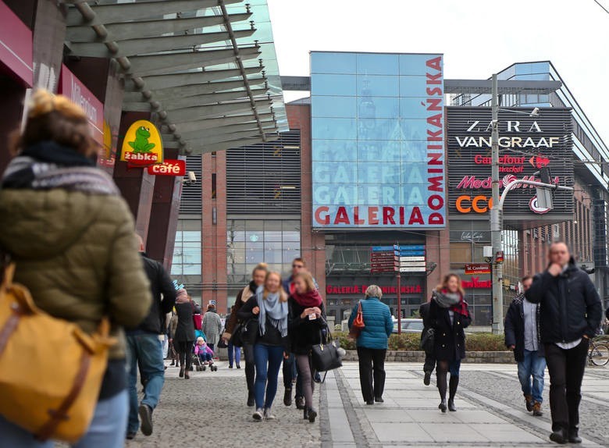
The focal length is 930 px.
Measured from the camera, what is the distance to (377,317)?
40.8ft

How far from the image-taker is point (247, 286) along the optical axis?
11.5 meters

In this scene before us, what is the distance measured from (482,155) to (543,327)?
5787 centimetres

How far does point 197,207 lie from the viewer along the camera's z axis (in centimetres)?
6378

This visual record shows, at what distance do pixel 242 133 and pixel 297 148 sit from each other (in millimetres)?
38518

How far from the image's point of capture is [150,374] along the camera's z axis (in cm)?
855

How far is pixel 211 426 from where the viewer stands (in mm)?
9875

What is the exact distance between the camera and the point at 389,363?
26.8m

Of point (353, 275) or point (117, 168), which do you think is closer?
point (117, 168)

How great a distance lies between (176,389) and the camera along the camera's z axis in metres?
15.7

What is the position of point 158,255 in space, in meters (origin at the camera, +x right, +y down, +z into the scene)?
(-4.04, 0.87, 25.77)

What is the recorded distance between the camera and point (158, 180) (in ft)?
86.8

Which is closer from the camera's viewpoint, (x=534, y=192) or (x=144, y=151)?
(x=144, y=151)

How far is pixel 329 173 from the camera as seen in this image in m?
62.8

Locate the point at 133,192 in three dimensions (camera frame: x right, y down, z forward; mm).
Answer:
(-3832, -710, 20953)

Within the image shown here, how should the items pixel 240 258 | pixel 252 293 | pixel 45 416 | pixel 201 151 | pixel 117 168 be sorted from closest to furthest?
1. pixel 45 416
2. pixel 252 293
3. pixel 117 168
4. pixel 201 151
5. pixel 240 258

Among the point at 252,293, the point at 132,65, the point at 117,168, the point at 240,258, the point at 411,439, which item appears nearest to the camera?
the point at 411,439

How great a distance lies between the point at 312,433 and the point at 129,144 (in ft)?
38.9

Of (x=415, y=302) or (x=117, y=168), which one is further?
(x=415, y=302)

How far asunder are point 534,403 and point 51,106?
30.6 ft

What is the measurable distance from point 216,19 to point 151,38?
49.3 inches

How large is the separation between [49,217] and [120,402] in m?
0.68

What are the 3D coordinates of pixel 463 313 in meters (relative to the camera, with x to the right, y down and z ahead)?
(2.01, 1.13, 11.80)
